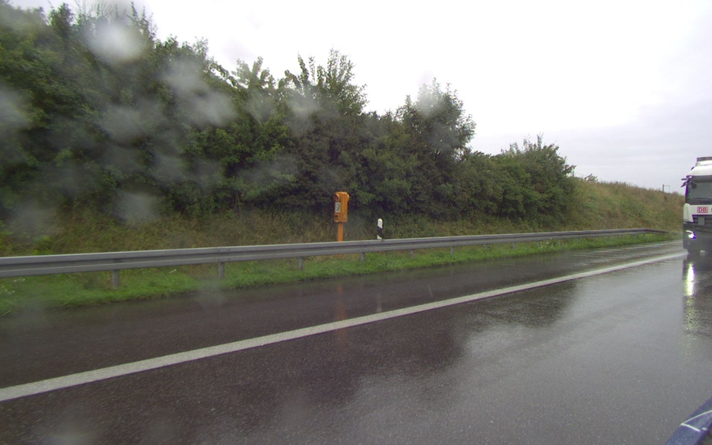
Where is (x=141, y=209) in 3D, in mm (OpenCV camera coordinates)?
(-6001, -362, 11929)

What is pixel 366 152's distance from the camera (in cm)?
1595

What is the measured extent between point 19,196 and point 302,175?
787 cm

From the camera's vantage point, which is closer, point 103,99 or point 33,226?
point 33,226

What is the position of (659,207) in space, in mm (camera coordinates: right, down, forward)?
(32141, -1488, 45900)

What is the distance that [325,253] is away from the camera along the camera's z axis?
10.7 metres

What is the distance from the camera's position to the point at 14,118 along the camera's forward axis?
926 centimetres

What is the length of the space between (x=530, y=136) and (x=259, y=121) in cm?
2114

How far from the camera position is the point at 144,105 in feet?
40.2

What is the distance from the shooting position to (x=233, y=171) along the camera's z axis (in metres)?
15.9

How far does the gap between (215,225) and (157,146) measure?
107 inches

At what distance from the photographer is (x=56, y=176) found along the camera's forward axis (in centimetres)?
1090

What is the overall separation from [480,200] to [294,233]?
10942 mm

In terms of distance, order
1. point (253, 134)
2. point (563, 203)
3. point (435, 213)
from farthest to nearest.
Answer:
point (563, 203), point (435, 213), point (253, 134)

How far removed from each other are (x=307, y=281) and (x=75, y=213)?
6.47m

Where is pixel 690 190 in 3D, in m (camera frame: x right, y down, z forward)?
(13.42, -1.24, 17.43)

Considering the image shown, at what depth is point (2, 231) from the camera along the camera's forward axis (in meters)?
9.55

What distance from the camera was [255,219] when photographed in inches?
559

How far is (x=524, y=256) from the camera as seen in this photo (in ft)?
53.1

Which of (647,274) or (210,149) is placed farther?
(210,149)

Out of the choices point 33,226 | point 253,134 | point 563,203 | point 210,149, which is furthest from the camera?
point 563,203

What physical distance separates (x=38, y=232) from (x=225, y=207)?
504cm
